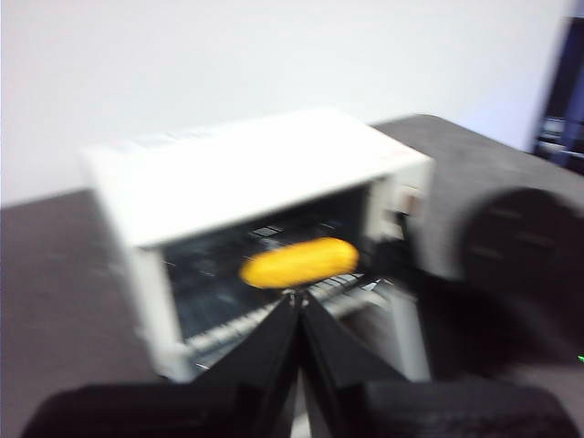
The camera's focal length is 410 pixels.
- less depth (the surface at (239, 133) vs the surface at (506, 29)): the surface at (239, 133)
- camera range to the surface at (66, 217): 28 inches
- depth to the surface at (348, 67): 37 inches
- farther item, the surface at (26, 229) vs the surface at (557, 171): the surface at (557, 171)
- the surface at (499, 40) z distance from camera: 47 inches
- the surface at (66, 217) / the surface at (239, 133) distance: 15 inches
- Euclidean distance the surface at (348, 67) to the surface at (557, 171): 20 inches
